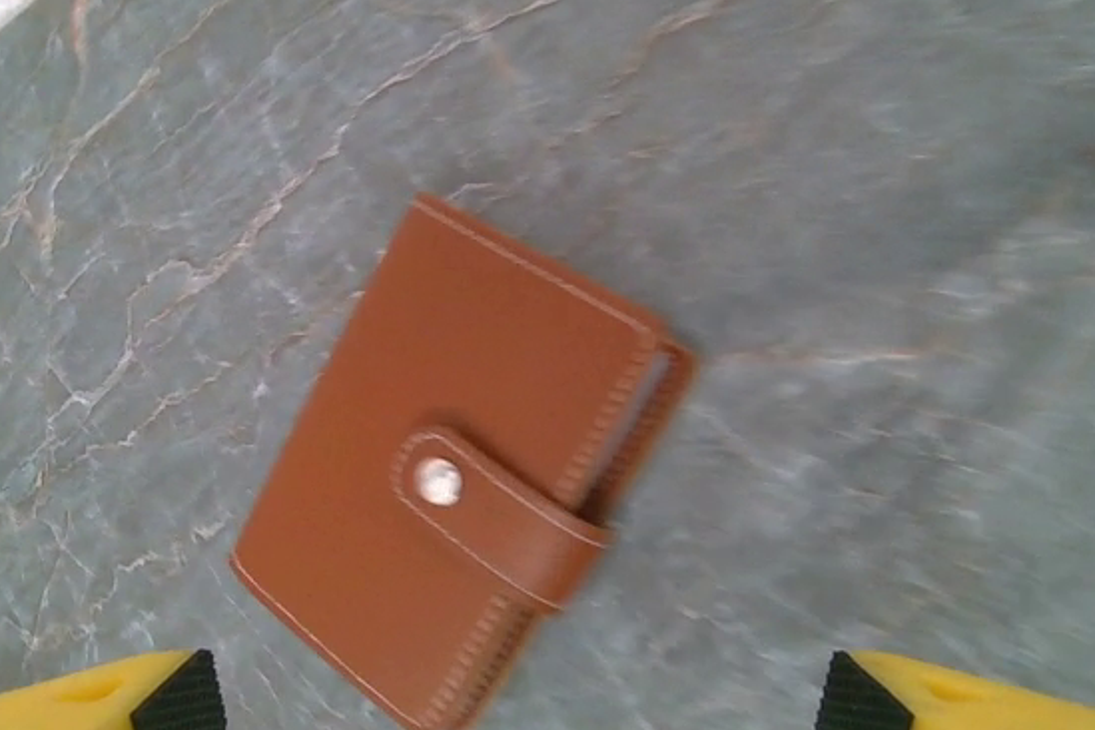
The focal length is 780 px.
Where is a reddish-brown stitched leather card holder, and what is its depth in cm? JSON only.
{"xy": [489, 403], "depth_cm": 16.8}
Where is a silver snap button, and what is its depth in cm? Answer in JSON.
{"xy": [439, 479], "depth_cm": 16.7}
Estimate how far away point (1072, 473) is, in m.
0.139
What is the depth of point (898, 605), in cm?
14.9
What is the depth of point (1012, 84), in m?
0.147
